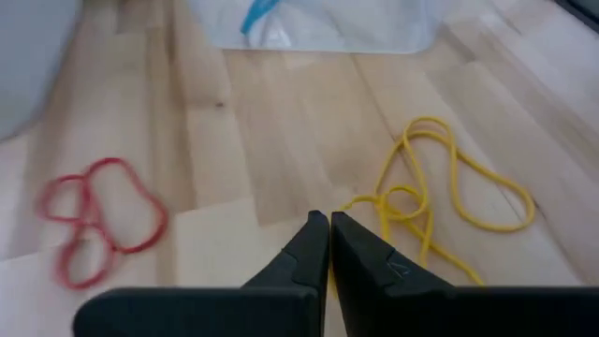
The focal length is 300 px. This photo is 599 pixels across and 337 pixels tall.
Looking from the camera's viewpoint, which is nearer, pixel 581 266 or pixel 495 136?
pixel 581 266

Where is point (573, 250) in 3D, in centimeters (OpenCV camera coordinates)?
(12.9, 3.7, 14.2)

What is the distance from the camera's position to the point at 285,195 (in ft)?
0.55

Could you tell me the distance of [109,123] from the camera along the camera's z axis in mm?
201

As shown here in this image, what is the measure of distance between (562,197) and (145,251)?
21.8 centimetres

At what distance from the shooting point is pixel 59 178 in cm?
17.9

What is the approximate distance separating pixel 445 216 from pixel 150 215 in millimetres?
156

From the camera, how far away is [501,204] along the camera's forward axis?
157 mm

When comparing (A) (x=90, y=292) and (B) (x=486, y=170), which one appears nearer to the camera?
(A) (x=90, y=292)

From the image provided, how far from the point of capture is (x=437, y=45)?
22.7 centimetres

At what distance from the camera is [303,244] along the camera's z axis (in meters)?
0.08

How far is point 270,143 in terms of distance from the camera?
0.608 feet

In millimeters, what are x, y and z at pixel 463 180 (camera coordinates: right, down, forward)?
(89, 5, 166)

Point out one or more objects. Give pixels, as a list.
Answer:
- yellow rubber band (454,178)

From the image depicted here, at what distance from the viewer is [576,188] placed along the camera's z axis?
0.16 m

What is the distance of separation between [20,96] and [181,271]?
0.16 meters

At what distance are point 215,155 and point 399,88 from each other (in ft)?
0.42

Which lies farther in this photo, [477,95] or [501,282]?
[477,95]
